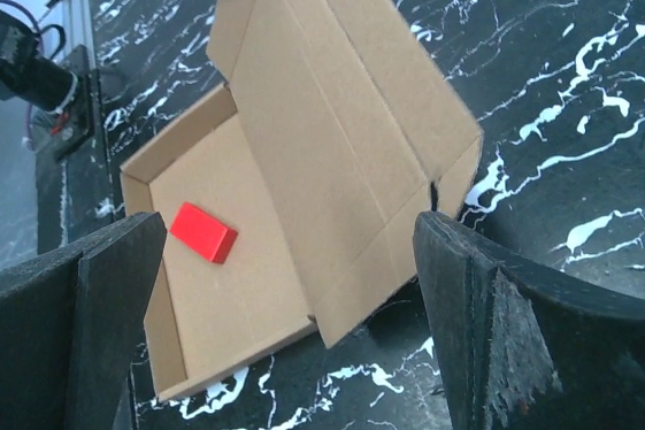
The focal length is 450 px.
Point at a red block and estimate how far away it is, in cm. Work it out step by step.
Position in the image: (196, 228)
Endpoints: (193, 248), (213, 217)
Apparent size = sqrt((213 - 193)^2 + (248 - 217)^2) = 37 px
Real size ≈ 3.0 cm
Distance from the camera = focal length * real size / apparent size = 450 * 3.0 / 37 = 36.5 cm
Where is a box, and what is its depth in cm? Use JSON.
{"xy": [321, 151], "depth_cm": 24.7}
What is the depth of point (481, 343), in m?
0.094
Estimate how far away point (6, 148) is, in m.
0.680
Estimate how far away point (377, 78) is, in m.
0.199
